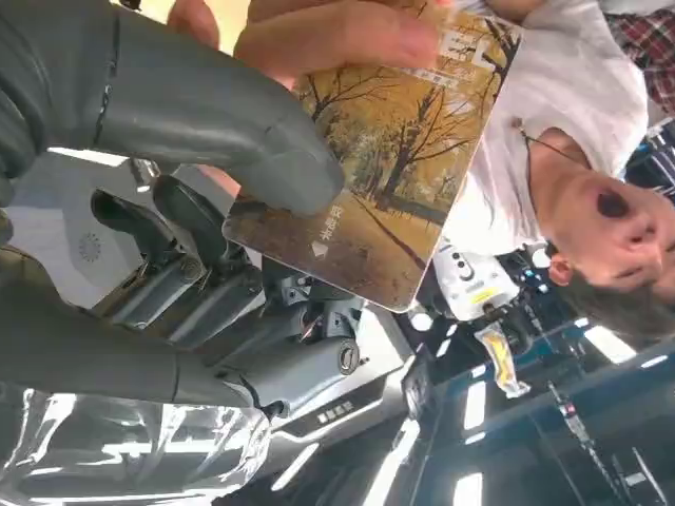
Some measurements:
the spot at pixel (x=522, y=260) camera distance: 198cm
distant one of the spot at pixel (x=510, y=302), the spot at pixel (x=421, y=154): The spot at pixel (x=510, y=302)
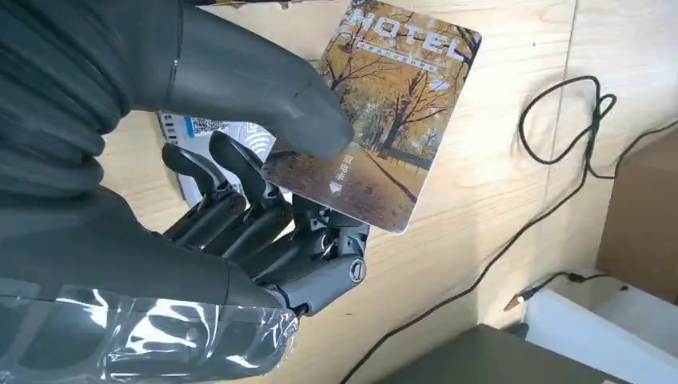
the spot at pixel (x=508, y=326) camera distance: 55cm
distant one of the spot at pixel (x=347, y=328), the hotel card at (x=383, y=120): The spot at pixel (x=347, y=328)
